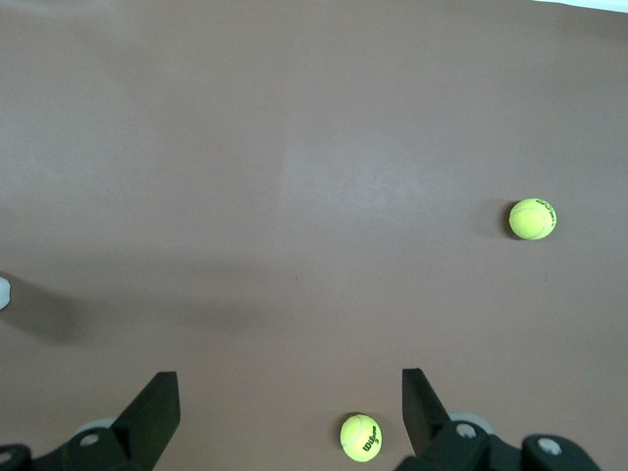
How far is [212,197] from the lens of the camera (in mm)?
622

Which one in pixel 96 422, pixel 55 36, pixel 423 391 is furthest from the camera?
pixel 96 422

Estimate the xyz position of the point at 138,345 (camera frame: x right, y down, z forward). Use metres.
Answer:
(-0.298, 0.183, 0.635)

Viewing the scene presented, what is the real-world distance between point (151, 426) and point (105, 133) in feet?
2.000

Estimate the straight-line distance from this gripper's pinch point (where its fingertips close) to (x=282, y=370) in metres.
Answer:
0.511

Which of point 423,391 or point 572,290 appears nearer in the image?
point 423,391

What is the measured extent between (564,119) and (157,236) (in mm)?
707

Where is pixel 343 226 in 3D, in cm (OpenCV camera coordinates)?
(4.6, -1.8, 63.2)

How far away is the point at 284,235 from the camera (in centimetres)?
63.0

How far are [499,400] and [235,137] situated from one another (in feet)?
2.095

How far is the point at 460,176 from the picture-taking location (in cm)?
63.3

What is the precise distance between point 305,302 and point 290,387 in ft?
0.488

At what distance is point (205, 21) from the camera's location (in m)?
0.604

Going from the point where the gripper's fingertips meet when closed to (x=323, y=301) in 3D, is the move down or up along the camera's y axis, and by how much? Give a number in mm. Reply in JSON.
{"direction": "down", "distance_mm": 49}

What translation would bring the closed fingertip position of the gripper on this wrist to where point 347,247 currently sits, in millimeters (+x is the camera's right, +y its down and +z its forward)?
(63, -42, 471)

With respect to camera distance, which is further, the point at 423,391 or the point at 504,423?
the point at 504,423

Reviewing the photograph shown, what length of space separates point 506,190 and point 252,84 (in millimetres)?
457

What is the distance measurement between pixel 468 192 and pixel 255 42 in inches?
16.82

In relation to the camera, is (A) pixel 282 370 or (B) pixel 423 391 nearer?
(B) pixel 423 391

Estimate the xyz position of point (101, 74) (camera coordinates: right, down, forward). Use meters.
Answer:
(-0.345, -0.262, 0.604)

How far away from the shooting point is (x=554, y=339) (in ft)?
2.150

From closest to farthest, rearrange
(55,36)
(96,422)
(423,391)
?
1. (423,391)
2. (55,36)
3. (96,422)

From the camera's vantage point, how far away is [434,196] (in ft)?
2.078

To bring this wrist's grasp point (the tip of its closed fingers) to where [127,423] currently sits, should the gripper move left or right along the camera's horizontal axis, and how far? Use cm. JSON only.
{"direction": "left", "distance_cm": 4.6}

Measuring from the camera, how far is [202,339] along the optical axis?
637 mm

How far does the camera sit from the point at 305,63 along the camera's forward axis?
613 millimetres

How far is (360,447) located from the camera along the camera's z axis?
593 mm
